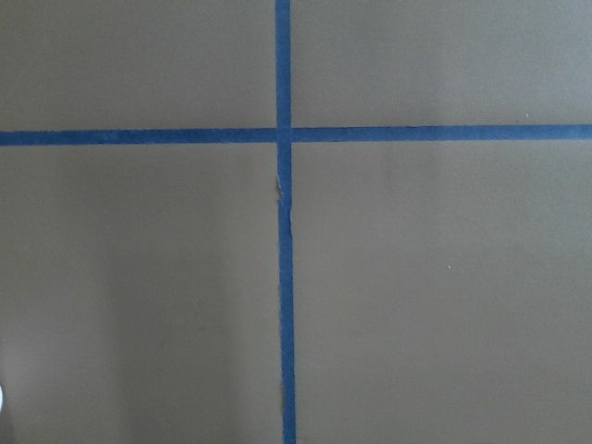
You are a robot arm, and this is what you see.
> Report the depth value at the point at (514, 79).
a. 42.2 centimetres
b. 29.3 centimetres
c. 20.3 centimetres
b
> Please estimate how far the point at (514, 79) lies from the point at (444, 372).
a. 21.6 centimetres
b. 38.2 centimetres
a
> How far from the point at (276, 372) is the point at (38, 165)?
a. 58.5 centimetres
b. 36.3 centimetres
c. 94.4 centimetres
d. 22.5 centimetres
d
